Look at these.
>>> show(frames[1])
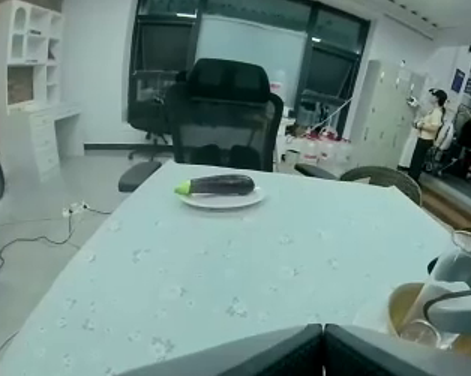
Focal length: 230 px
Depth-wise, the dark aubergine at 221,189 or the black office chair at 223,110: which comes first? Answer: The dark aubergine is closer.
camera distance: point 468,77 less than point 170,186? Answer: No.
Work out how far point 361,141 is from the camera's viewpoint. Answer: About 296.5 cm.
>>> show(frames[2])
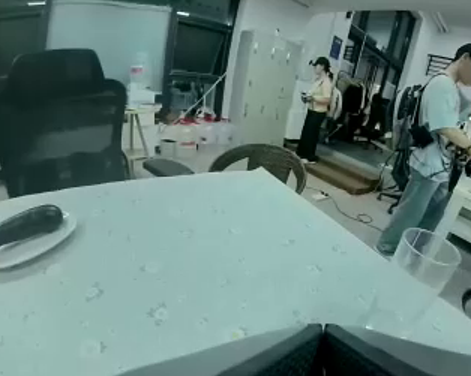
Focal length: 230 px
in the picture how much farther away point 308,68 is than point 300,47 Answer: Roughly 58.4 cm.
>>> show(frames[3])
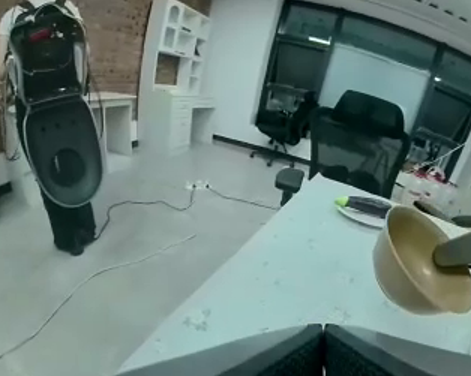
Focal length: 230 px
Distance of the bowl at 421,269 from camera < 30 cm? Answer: Yes.
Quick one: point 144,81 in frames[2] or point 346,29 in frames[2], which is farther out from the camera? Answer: My answer is point 346,29 in frames[2].
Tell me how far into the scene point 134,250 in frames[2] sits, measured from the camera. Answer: Roughly 32.9 cm from the viewpoint.
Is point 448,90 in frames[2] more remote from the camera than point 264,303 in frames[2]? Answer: Yes.
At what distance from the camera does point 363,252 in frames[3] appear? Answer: Close to 34.1 cm.
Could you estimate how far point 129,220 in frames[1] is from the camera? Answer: Roughly 39.1 cm.
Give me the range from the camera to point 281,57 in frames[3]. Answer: 352.1 cm from the camera.
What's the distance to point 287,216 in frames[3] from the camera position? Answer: Estimated at 43.1 cm.
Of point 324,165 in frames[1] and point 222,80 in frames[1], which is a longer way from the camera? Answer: Point 324,165 in frames[1] lies farther out.
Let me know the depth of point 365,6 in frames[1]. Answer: Maybe 252.2 cm.
